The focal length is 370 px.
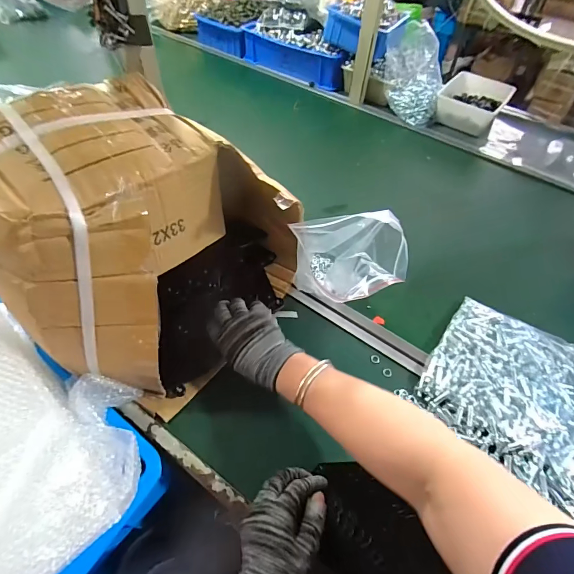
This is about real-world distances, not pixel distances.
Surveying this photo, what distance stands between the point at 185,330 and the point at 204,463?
0.571 feet

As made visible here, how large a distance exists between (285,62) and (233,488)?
3.767ft

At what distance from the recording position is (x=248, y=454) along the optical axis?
471 millimetres

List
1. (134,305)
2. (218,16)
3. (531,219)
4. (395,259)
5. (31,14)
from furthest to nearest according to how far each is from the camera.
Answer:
(31,14) > (218,16) > (531,219) > (395,259) > (134,305)

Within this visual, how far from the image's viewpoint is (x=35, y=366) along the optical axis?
0.413 meters

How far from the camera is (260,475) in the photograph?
0.456m

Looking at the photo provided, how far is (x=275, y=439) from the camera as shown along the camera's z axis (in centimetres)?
48.3

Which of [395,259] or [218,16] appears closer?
[395,259]

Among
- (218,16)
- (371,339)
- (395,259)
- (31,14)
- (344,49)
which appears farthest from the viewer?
(31,14)

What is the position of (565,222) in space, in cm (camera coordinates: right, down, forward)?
(64.0, -14.9, 84.6)

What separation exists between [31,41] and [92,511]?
160.6 centimetres

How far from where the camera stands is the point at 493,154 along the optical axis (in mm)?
988

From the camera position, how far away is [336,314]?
594 millimetres

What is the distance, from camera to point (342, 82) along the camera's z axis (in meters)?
1.081

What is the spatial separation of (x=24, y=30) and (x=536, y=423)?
6.173 feet

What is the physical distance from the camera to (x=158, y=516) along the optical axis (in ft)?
1.540

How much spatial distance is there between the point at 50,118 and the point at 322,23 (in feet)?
3.075

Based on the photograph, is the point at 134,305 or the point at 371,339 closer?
the point at 134,305

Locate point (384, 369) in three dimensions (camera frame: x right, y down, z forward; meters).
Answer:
(0.142, 0.121, 0.540)

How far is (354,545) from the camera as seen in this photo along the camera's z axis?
407 mm

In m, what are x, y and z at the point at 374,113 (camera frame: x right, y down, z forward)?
(0.246, -0.492, 1.043)

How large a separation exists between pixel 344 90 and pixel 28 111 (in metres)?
0.951

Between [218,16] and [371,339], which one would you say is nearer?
[371,339]
